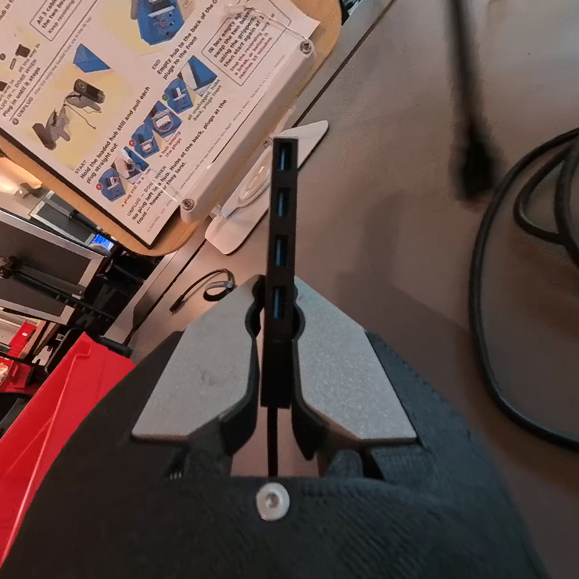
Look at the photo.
### Give me the depth of the black hub located at [282, 258].
About 11.4 cm.

### Using depth, how far is the spot at [483, 56] from the black hub located at [282, 258]?
About 27.5 cm.

### What's the camera's distance to the spot at [158, 114]?
About 29.5 cm.

### What margin of depth does the spot at [560, 146] have over the spot at [168, 425]?
About 10.2 cm.

### So how far away from us is the grey bench located at [395, 222] in this picture?
About 21.5 cm.

### Need depth of the spot at [416, 77] from the camera.
About 30.4 cm.

### Does the spot at [416, 114] or the spot at [392, 0] sit farther from the camera?
The spot at [392, 0].

